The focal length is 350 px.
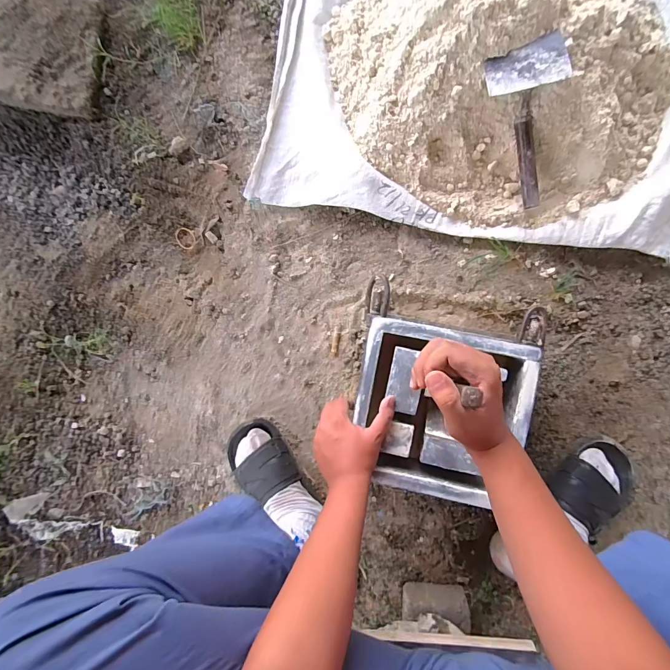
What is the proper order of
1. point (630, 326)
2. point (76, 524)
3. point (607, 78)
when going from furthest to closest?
point (76, 524)
point (630, 326)
point (607, 78)

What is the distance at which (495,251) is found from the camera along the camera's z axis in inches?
23.77

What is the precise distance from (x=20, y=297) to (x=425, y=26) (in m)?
0.855

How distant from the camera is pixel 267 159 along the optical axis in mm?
621

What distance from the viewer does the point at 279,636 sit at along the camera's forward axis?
0.942 feet

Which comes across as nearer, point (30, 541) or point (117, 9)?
point (117, 9)

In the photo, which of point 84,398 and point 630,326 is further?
point 84,398

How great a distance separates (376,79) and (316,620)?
2.319 feet

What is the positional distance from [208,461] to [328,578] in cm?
44.1

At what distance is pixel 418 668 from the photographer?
0.403m

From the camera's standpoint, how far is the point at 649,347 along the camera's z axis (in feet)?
1.933

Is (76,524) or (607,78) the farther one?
(76,524)

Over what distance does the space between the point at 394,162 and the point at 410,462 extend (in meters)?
0.482

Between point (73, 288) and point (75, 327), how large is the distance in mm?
76

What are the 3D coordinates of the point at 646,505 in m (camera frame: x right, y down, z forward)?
(0.543, 0.296, 0.606)

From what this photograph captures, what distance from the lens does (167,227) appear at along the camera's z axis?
0.678m

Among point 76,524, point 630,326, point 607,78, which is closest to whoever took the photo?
point 607,78

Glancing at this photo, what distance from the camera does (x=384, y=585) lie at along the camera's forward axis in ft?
2.143

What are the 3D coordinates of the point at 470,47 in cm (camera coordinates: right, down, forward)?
(19.3, -41.0, 49.9)

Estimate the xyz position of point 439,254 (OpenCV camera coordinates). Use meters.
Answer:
(0.186, -0.142, 0.621)

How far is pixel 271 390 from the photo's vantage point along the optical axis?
68.2 cm

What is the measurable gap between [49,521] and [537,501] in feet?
2.863

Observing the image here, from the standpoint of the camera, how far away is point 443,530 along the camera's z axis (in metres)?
0.637
